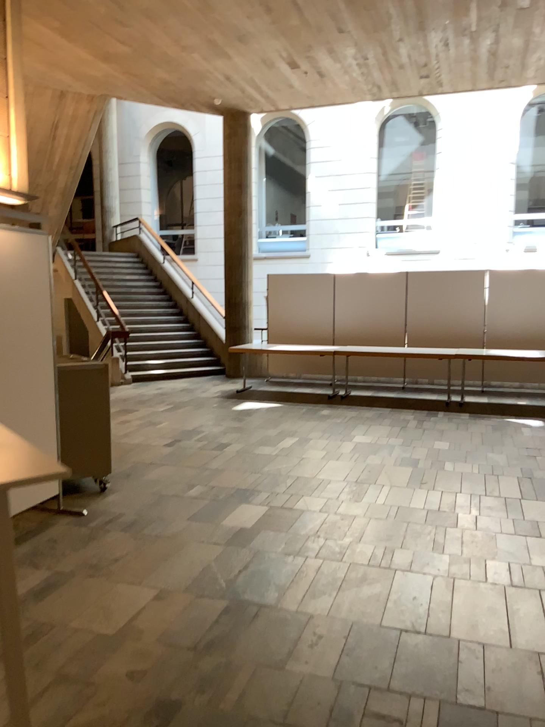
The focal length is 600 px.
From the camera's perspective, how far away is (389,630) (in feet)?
8.96

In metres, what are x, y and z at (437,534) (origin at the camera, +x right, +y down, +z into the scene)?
(1.05, 1.13, 3.83)

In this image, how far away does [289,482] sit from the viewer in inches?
188

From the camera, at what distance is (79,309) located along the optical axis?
436cm

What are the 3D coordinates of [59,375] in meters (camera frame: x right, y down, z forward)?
(-1.49, 0.14, 4.25)

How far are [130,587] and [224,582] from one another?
0.49 m

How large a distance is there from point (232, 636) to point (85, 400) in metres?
2.33

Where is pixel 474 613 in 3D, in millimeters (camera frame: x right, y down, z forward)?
(967, 1229, 2885)

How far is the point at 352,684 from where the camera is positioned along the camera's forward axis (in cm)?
236

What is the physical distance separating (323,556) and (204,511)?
1024mm

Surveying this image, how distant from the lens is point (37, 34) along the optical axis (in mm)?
4105

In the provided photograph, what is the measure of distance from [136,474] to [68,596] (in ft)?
6.14

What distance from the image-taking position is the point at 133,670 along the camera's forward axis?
2436 mm

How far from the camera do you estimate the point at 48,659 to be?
2533 millimetres

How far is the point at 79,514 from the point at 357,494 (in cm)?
200

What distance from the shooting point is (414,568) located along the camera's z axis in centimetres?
337

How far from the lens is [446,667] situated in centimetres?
246
